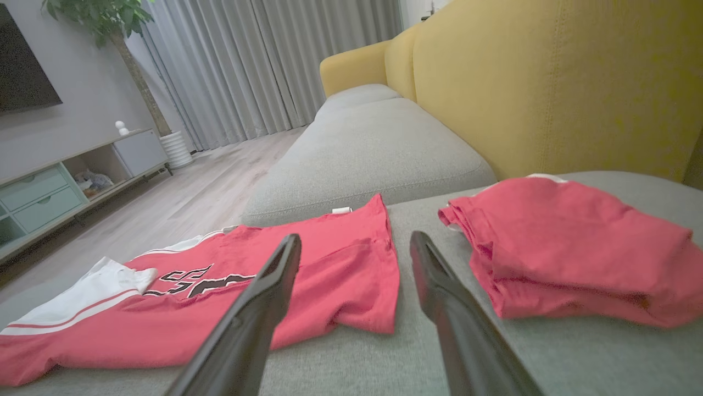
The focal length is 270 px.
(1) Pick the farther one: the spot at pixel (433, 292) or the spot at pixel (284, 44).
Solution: The spot at pixel (284, 44).
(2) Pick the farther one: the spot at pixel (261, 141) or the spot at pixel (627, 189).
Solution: The spot at pixel (261, 141).
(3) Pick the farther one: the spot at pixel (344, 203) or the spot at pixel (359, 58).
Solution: The spot at pixel (359, 58).
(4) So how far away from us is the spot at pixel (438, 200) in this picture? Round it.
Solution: 38 cm.
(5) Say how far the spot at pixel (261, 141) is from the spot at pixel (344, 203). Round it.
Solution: 304 cm.
